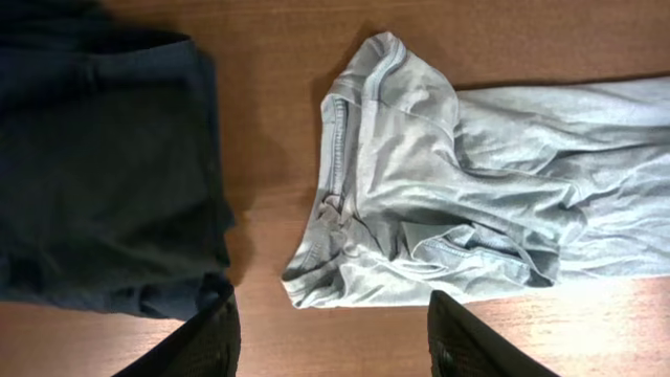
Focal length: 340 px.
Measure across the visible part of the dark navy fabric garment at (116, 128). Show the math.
Actual size ≈ 23.3 cm
Opposite edges: (116, 23), (116, 311)
Size in the image = 311 - 23 = 288 px
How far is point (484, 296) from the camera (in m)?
0.320
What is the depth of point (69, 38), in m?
0.259
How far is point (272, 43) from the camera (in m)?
0.284
